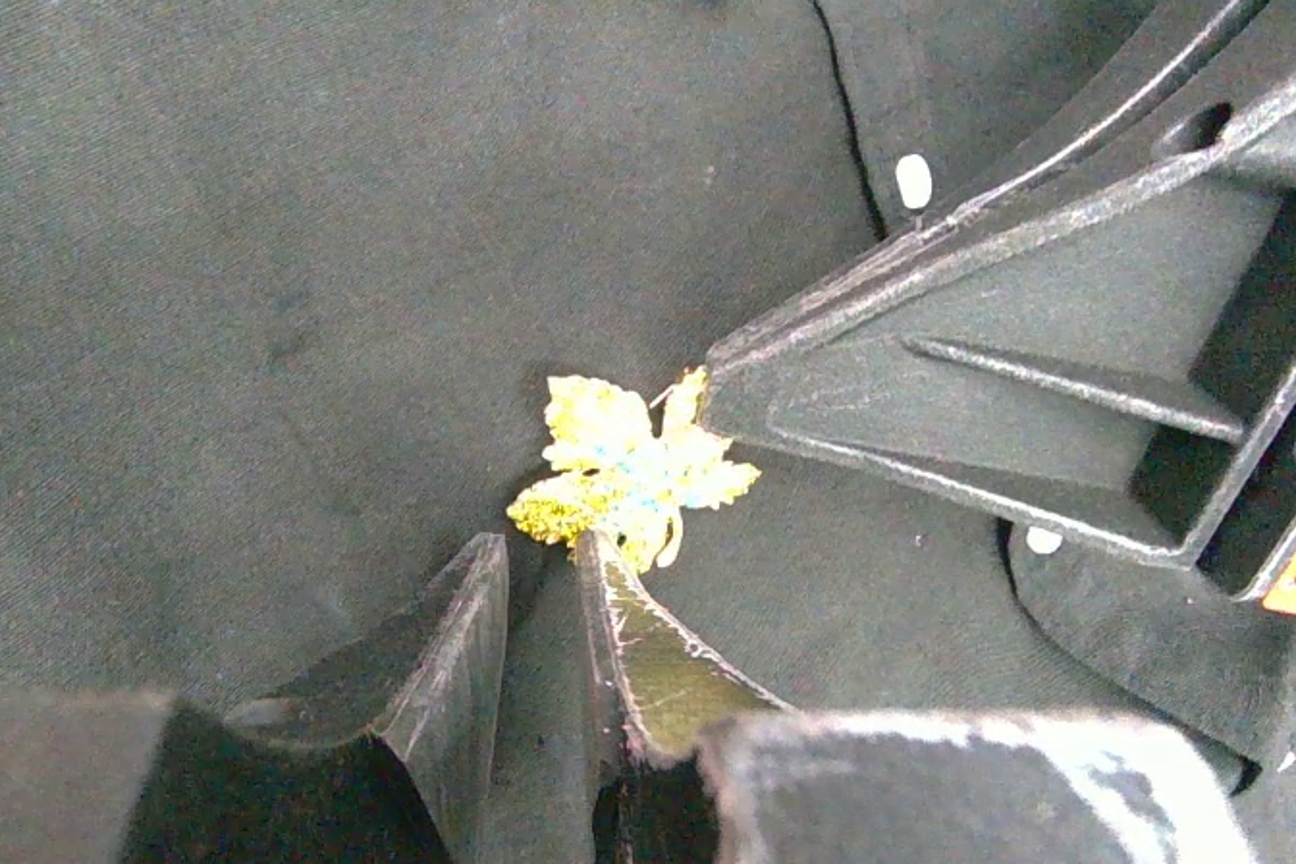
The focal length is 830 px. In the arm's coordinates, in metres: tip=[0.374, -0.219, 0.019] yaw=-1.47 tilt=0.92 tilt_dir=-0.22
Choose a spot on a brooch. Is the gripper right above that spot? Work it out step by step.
Brooch: at (633, 469)
Spot straight below the gripper: (541, 549)
Offset right in the picture ≈ 0.015 m
Offset up in the picture ≈ 0.014 m
Picture right, in the arm's axes = (cos(yaw), sin(yaw)) = (cos(-1.47), sin(-1.47)) = (0.101, -0.995)
Picture up, in the arm's axes = (-sin(yaw), cos(yaw)) = (0.995, 0.101)
Move = offset right × picture right + offset up × picture up = 0.015 × (0.101, -0.995) + 0.014 × (0.995, 0.101) = (0.015, -0.014) m
New position = tip + move = (0.374, -0.219) + (0.015, -0.014) = (0.389, -0.233) m
Distance to move = √(0.015² + (-0.014)²) = 0.021 m
Lined up (within 0.02 m)? 0.021 ≥ 0.02, so no
